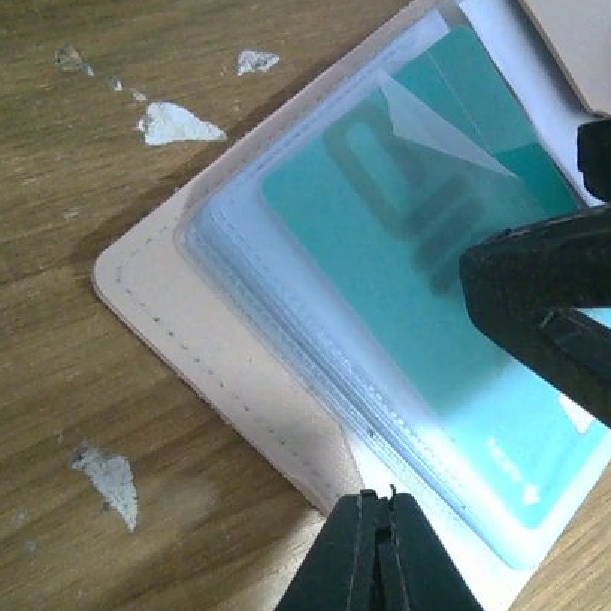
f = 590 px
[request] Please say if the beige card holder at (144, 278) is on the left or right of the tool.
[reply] For the beige card holder at (144, 278), it's left.
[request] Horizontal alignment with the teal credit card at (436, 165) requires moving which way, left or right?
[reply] Right, that's it.
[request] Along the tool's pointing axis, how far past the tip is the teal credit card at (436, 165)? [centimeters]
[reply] The teal credit card at (436, 165): 3.8 centimeters.
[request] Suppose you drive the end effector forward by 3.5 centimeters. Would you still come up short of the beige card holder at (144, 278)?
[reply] No.
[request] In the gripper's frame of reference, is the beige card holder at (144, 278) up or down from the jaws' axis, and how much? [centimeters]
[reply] Move the gripper 3.7 centimeters up.
